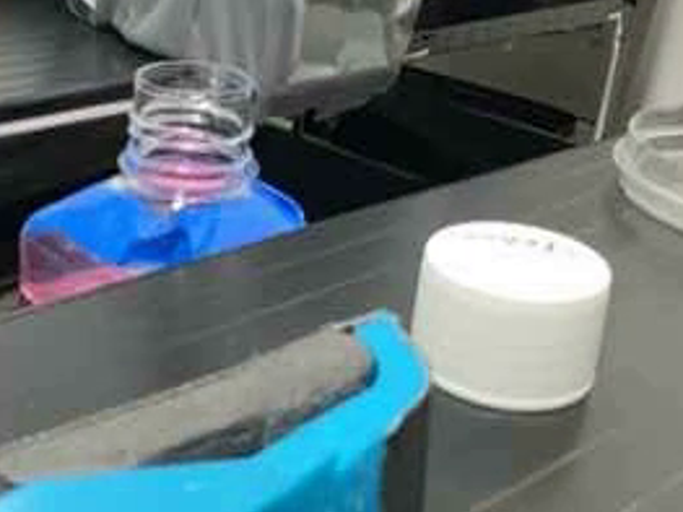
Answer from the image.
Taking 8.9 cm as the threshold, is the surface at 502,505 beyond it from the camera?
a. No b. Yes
b
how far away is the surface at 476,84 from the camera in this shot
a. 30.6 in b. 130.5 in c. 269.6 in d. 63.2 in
a
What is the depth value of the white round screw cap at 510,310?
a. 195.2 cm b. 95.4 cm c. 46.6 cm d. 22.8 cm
d
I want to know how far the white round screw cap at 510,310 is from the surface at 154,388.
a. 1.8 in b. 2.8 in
b
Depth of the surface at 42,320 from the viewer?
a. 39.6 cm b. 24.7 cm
b
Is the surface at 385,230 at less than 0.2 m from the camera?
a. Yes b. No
b
